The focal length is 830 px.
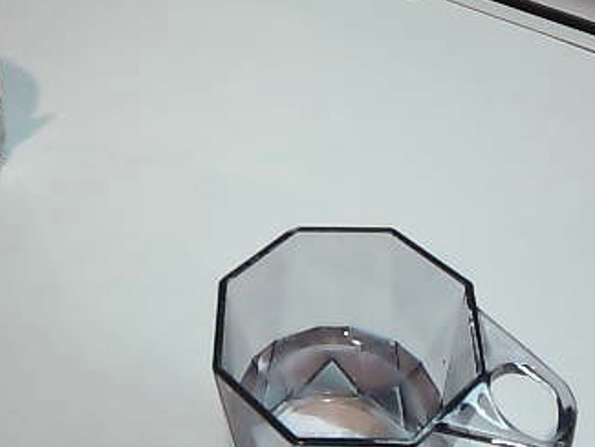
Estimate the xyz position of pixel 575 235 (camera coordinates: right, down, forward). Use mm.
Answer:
(131, 6, 400)

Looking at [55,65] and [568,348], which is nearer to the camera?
[568,348]

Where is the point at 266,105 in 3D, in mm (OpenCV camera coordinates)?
(-17, -65, 459)

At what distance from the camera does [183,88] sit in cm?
46.7

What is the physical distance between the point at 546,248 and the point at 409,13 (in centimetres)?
19.6

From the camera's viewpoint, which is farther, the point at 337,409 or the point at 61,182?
the point at 61,182

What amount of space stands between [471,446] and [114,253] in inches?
7.74

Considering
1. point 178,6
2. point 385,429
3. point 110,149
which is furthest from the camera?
point 178,6

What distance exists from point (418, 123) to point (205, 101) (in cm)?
11.7

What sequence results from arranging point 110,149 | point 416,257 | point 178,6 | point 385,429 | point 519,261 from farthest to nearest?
point 178,6 > point 110,149 > point 519,261 > point 385,429 > point 416,257

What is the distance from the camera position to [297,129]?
446 millimetres

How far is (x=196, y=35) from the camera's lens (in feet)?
1.646

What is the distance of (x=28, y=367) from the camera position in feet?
1.117

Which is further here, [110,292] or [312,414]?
[110,292]

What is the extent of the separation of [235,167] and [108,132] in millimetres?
73

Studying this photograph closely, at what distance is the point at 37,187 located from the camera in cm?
41.1

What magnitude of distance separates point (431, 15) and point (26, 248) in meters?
0.285

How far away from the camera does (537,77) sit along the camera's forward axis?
48.1cm

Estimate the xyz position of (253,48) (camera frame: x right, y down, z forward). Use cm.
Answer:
(-2.6, -10.4, 49.4)

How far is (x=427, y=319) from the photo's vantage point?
266 mm

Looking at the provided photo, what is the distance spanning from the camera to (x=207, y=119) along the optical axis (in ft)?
1.474

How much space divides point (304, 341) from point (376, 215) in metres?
0.124

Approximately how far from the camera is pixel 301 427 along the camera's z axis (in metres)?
0.323
